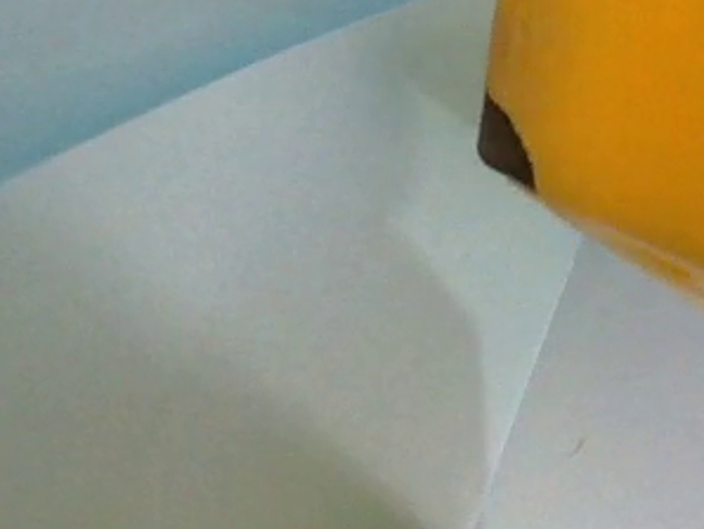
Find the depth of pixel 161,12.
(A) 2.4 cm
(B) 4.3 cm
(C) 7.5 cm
C
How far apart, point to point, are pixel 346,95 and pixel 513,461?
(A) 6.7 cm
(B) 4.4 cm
B
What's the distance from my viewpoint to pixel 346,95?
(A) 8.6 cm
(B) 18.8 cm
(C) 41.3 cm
A
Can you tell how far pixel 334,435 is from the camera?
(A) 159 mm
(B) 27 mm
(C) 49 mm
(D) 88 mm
D
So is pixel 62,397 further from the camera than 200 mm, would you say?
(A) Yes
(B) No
B
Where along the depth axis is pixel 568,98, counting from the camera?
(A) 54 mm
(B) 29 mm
A
